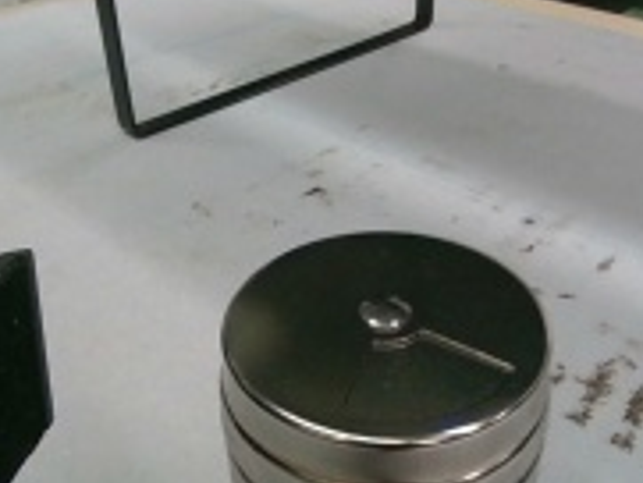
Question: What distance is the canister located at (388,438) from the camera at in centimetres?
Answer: 7.9

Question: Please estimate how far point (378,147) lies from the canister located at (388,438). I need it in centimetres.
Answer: 24.1

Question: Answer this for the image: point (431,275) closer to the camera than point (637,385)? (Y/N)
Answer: Y

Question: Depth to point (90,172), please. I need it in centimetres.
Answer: 30.1

